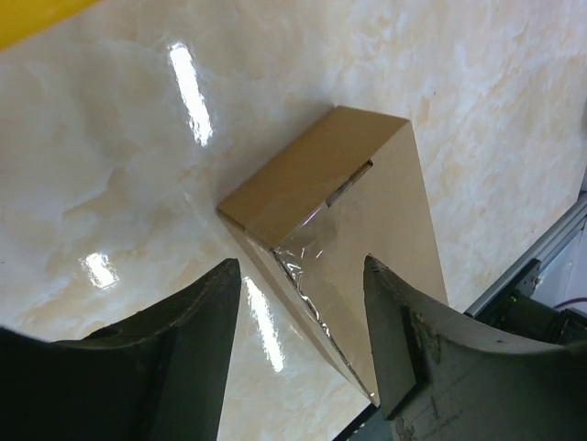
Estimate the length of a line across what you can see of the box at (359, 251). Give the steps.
True span ≈ 10.8 cm
Edges: (288, 308), (426, 199)
Span in the image = sqrt((426 - 288)^2 + (308 - 199)^2) = 176 px
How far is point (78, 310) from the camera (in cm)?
15.5
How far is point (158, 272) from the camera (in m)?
0.172
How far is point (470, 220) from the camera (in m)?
0.367
